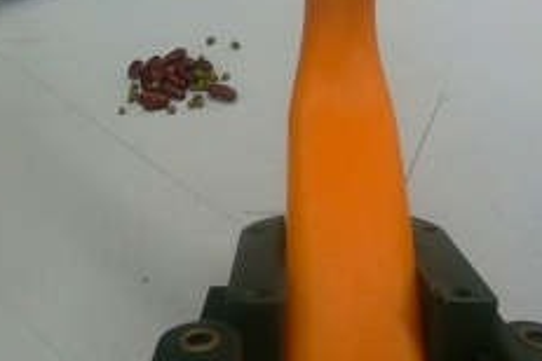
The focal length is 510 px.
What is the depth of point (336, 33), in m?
0.121
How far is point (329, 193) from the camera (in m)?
0.096
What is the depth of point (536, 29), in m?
0.330
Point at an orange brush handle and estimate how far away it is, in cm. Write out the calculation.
Pixel: (348, 184)
Endpoints: (287, 229), (411, 229)
Apparent size = 411 − 287 = 124 px
Actual size ≈ 2.3 cm
Distance from the camera = focal length × actual size ÷ apparent size = 510 × 2.3 ÷ 124 = 9.5 cm
